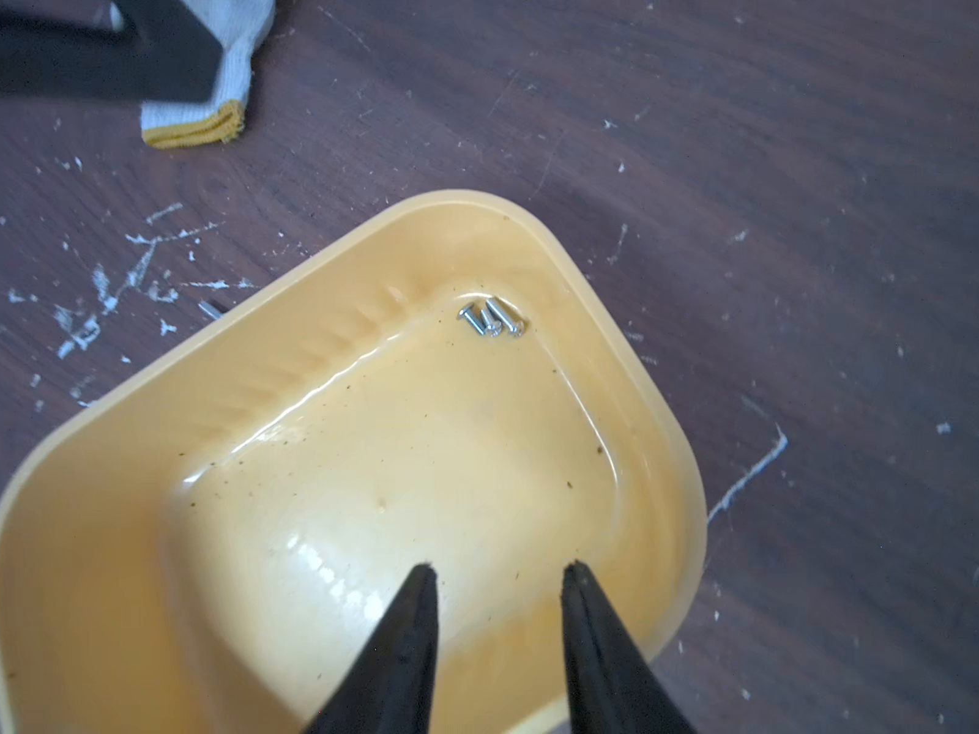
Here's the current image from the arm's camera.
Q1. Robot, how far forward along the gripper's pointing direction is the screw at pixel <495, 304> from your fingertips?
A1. ~0.136 m.

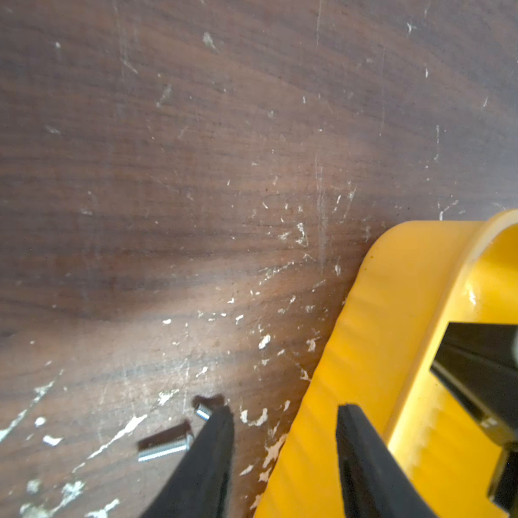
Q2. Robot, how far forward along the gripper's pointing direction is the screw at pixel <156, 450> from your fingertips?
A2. ~0.019 m.

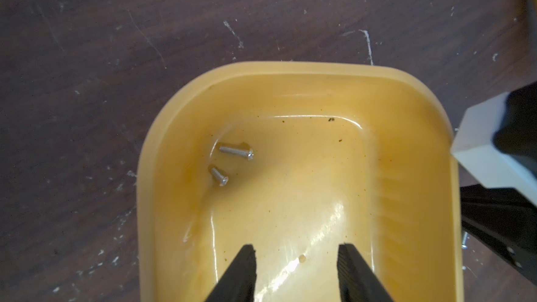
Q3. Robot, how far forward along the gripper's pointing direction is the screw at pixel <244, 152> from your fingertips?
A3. ~0.069 m.

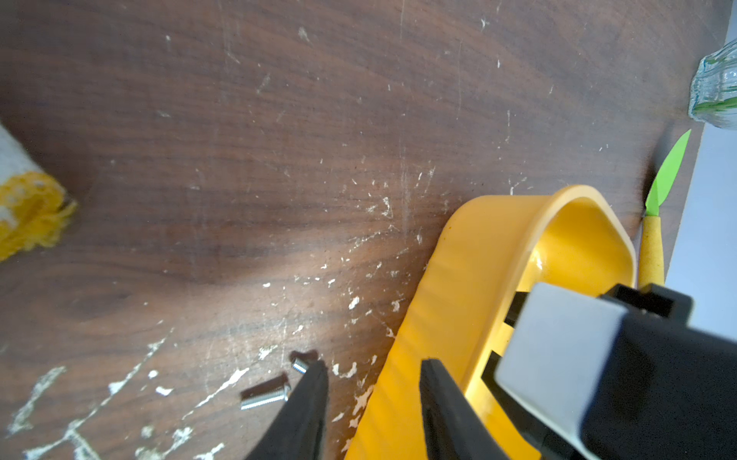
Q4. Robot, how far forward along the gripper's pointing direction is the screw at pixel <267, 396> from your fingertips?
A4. ~0.021 m.

